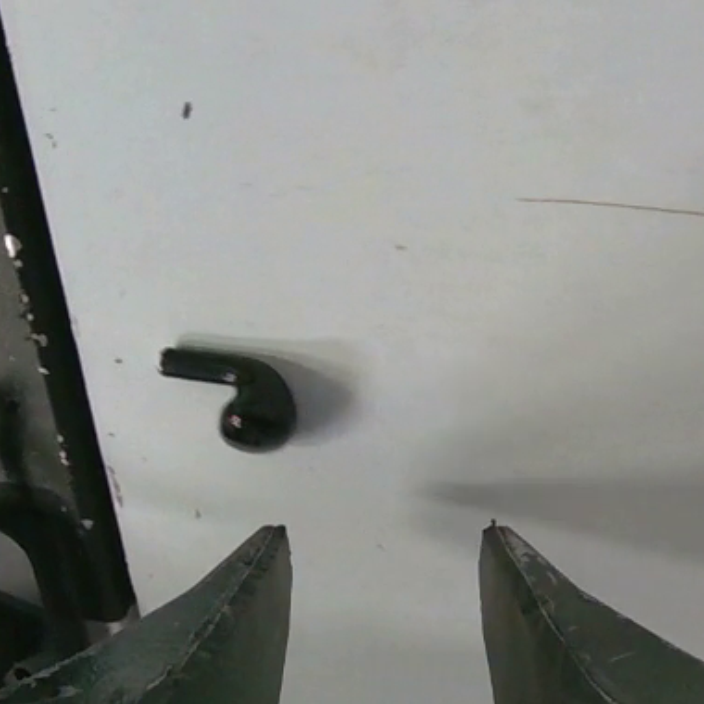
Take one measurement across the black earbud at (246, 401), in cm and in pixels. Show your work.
True size: about 2.6 cm
Endpoints: (197, 349), (285, 442)
Apparent size = sqrt((285 - 197)^2 + (442 - 349)^2) = 128 px
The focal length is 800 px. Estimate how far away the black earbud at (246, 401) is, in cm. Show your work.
Depth = focal length * true size / apparent size = 800 * 2.6 / 128 = 16.2 cm
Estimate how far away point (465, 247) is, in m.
0.136
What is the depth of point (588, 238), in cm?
13.0
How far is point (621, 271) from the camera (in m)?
0.131
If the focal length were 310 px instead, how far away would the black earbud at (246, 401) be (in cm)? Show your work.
Depth = focal length * true size / apparent size = 310 * 2.6 / 128 = 6.3 cm
